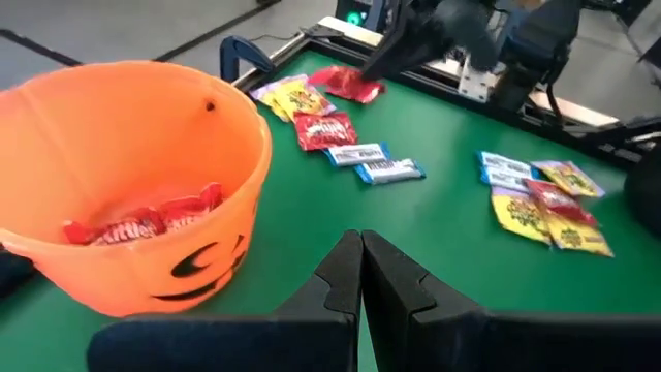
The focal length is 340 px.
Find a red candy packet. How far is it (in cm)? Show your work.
Pixel: (324, 132)
Endpoints: (296, 131), (354, 131)
Size in the image = 354 - 296 = 58 px
Real size ≈ 7.9 cm
Depth = focal length × real size / size in the image = 340 × 7.9 / 58 = 46.3 cm
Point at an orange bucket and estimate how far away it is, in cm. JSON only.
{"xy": [125, 132], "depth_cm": 28.8}
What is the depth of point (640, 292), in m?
0.368
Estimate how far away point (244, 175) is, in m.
0.291
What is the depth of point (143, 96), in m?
0.277
